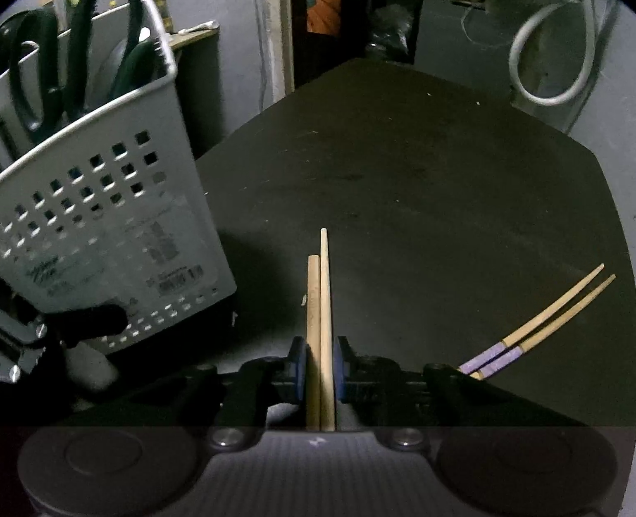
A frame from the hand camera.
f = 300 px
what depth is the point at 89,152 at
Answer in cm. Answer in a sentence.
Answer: Looking through the camera, the point at 89,152 is about 8.9 centimetres away.
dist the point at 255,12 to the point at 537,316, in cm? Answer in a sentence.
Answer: The actual distance between the point at 255,12 and the point at 537,316 is close to 101.9 centimetres.
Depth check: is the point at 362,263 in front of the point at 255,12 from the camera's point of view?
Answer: yes
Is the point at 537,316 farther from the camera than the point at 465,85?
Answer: no
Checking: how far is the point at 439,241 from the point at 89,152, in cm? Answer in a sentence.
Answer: From the point at 439,241 to the point at 89,152 it is 23.8 centimetres.
